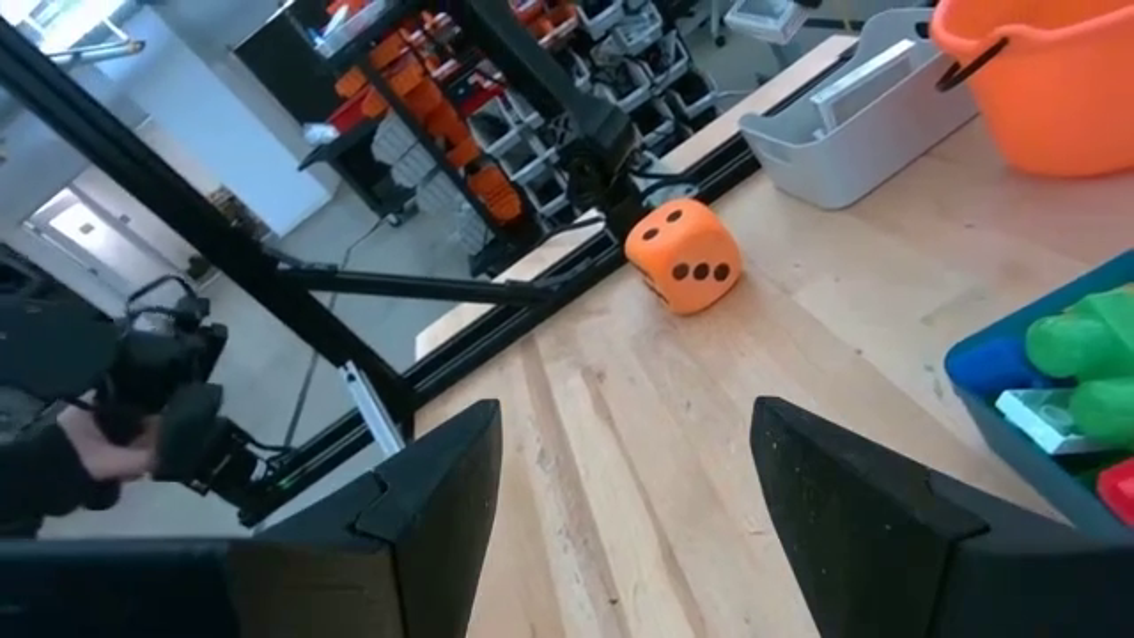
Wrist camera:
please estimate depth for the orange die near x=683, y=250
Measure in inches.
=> About 20.0 inches from the camera.
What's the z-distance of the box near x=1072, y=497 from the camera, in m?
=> Its depth is about 0.252 metres.
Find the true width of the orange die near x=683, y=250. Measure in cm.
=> Something like 8.5 centimetres.
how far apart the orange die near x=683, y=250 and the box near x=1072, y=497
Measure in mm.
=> 318 millimetres or so.
